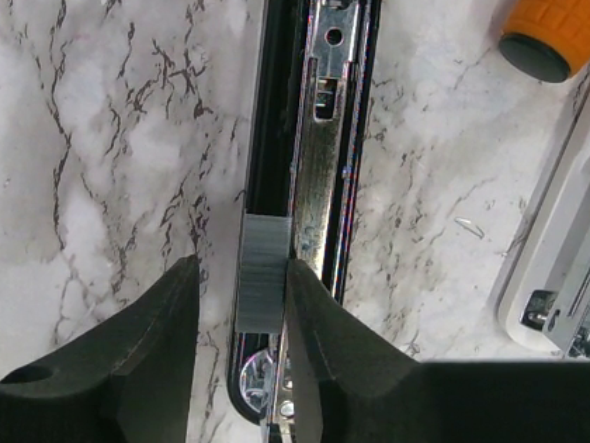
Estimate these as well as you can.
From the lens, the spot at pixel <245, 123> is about 16.8cm away.
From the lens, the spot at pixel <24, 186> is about 16.6cm away.
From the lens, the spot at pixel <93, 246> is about 17.4cm away.
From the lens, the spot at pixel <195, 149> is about 16.9cm away.
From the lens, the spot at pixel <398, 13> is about 16.4cm away.
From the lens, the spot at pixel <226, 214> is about 17.7cm away.
